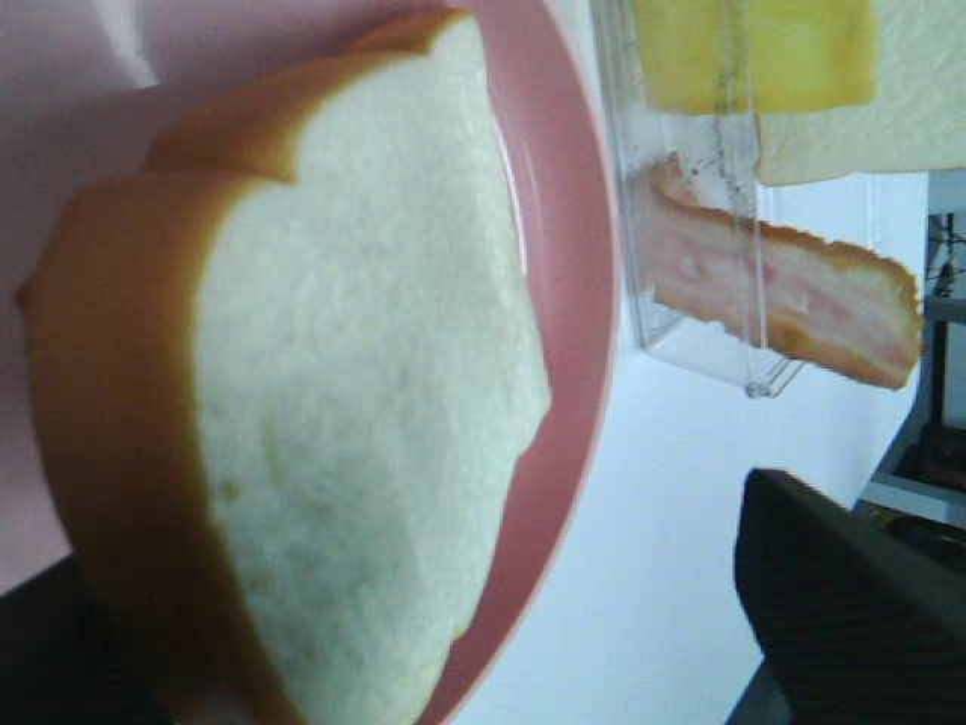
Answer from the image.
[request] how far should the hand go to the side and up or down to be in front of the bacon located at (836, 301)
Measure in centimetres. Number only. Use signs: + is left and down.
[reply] -10.6, -0.2
